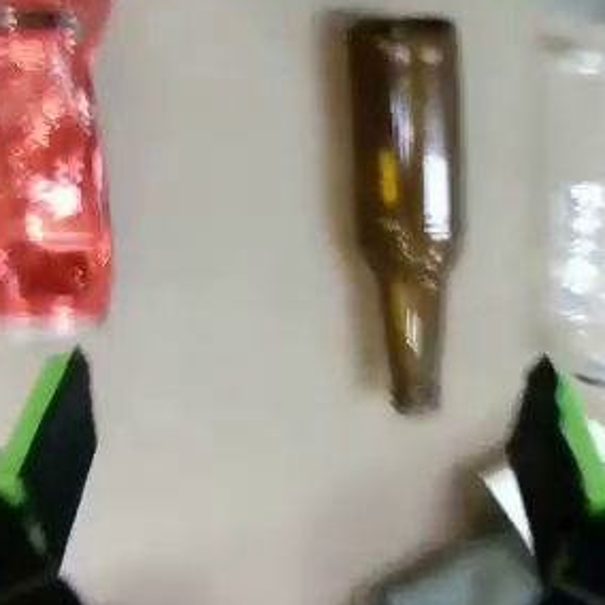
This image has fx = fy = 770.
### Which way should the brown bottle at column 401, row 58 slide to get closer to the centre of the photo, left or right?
Left

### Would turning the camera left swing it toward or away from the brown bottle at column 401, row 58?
Away from

